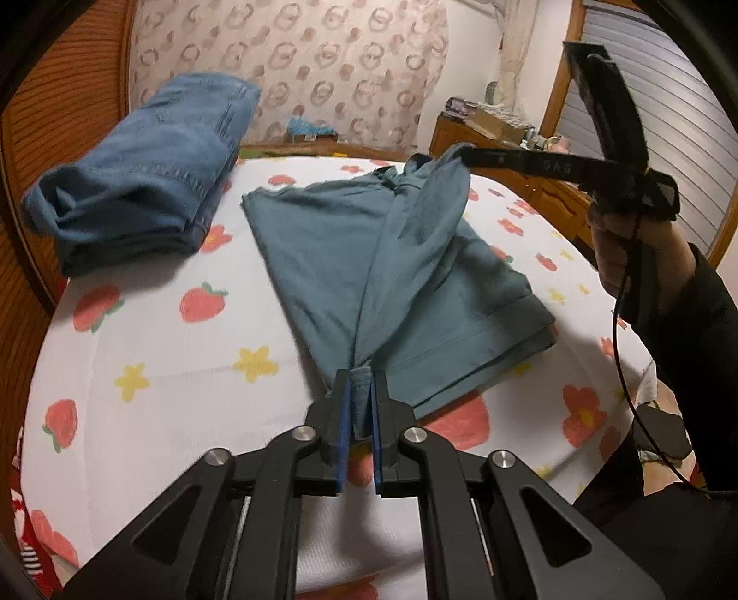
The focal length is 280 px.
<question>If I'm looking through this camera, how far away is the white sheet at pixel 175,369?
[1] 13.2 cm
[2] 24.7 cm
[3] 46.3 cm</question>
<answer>1</answer>
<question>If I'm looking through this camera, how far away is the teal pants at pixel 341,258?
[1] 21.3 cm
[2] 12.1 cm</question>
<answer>1</answer>
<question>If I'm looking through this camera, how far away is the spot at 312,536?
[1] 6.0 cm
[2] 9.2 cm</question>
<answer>2</answer>
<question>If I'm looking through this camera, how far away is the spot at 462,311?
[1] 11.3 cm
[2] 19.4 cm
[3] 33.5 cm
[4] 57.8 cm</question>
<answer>2</answer>
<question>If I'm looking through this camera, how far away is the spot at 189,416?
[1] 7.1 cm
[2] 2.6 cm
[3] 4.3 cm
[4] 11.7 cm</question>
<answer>4</answer>
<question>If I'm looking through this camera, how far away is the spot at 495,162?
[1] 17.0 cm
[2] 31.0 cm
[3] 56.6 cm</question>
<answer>1</answer>
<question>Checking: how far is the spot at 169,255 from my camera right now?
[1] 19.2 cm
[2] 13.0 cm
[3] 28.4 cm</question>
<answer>1</answer>
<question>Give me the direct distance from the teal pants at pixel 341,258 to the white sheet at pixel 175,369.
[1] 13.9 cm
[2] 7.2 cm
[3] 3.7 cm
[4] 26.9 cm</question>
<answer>1</answer>
